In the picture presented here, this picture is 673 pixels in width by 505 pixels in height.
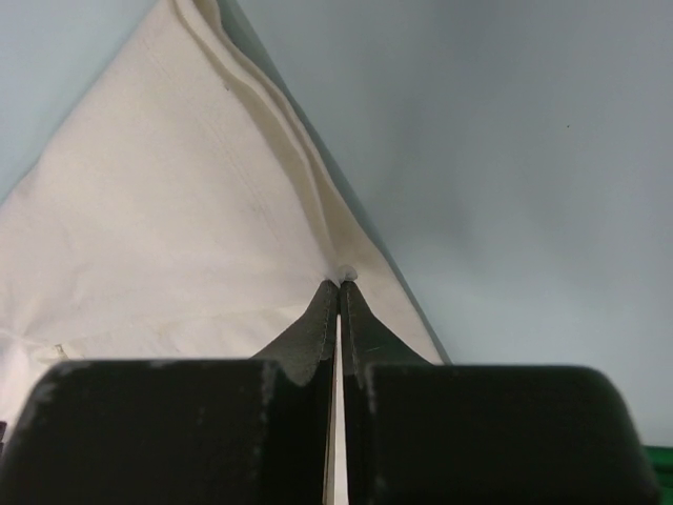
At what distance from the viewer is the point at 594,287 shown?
14.3 cm

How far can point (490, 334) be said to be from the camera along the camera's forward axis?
6.86 inches

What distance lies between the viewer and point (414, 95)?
5.12 inches

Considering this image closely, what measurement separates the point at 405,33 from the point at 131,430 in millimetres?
128

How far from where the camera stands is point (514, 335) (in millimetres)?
169

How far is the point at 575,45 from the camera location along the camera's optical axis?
10.5 centimetres

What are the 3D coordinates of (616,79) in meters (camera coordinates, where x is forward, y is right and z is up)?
(0.106, 0.078, 0.048)

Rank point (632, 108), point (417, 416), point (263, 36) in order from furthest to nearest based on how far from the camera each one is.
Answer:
point (263, 36) → point (632, 108) → point (417, 416)

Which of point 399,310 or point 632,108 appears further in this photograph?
point 399,310

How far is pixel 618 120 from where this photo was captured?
111mm

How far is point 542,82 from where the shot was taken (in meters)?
0.114

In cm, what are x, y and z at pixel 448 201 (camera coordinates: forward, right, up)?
(14.7, 4.2, 1.9)

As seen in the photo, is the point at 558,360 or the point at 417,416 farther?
the point at 558,360

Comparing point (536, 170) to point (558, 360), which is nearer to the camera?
point (536, 170)

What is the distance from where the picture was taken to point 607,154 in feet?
0.383

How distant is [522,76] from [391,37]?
0.136 feet

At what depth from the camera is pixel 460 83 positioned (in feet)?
0.403

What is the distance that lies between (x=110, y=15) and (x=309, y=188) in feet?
0.360

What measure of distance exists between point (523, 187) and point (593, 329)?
0.068m

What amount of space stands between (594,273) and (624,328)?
0.094ft

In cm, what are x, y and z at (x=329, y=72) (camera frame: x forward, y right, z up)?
(13.7, -0.2, 6.3)

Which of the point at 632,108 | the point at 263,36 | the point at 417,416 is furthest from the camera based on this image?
the point at 263,36

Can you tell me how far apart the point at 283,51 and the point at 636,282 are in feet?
0.489
